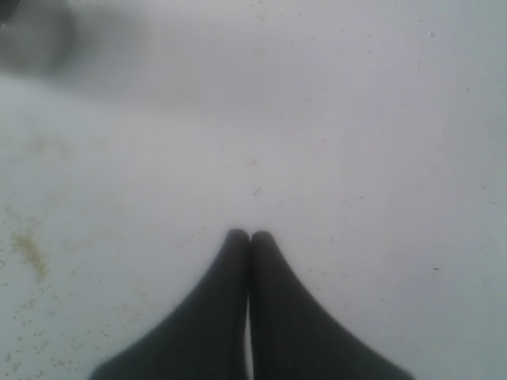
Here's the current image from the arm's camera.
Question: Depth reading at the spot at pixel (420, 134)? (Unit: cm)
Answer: I'd say 31 cm.

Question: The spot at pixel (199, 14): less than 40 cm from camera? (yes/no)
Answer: Yes.

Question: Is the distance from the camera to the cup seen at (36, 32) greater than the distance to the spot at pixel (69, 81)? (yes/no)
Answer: No.

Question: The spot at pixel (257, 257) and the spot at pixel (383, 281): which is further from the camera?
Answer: The spot at pixel (383, 281).

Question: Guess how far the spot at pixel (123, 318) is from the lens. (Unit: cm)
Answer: About 28 cm.

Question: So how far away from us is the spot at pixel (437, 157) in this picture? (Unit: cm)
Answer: Close to 30 cm.

